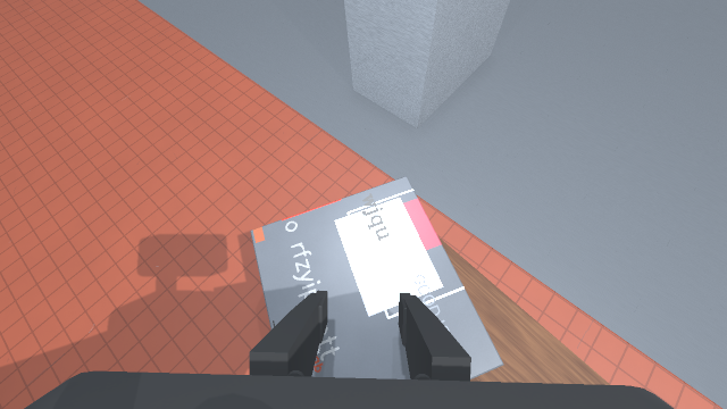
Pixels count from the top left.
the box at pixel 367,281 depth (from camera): 19.4 cm
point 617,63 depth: 132.8 cm
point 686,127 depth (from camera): 115.7 cm
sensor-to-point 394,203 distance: 21.8 cm
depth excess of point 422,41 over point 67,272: 62.0 cm
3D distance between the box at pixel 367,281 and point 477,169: 103.3 cm
